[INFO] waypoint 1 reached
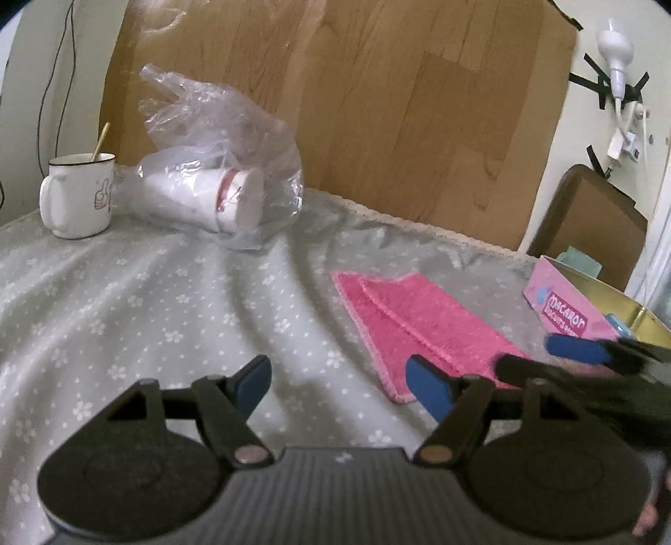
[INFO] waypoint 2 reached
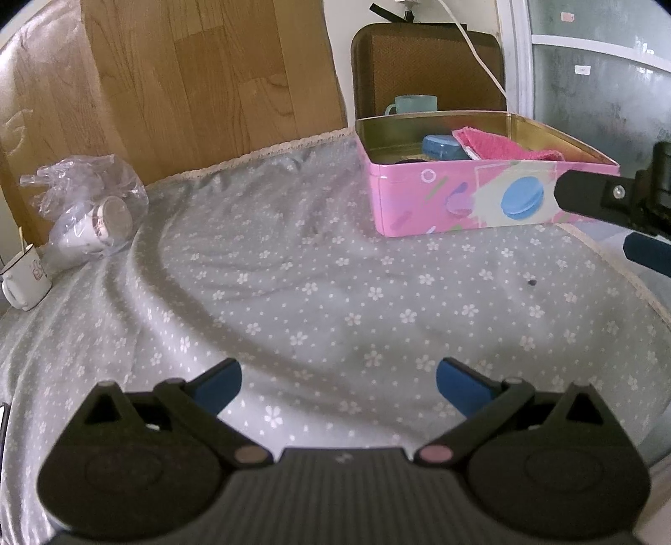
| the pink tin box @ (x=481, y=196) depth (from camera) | 25.6cm |
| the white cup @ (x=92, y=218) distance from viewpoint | 36.8cm |
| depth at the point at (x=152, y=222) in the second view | 43.0cm |
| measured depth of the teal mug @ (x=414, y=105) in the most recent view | 48.7cm |
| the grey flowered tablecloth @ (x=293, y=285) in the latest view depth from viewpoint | 25.0cm |
